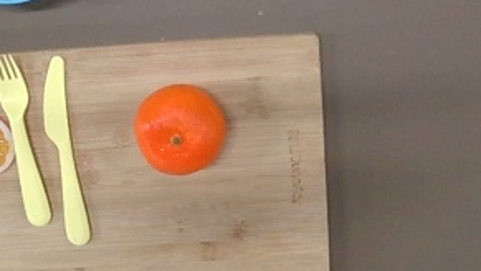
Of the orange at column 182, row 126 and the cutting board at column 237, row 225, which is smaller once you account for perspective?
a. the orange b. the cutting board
a
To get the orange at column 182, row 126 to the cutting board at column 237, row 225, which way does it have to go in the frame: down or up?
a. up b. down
b
